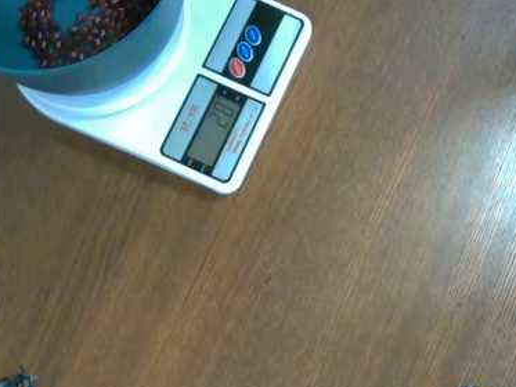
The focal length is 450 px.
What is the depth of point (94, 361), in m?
0.327
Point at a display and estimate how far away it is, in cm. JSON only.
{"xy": [223, 114], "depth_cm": 33.1}
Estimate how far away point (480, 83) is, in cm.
34.0
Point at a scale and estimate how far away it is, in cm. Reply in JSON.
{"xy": [186, 116], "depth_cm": 33.0}
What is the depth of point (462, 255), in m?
0.321
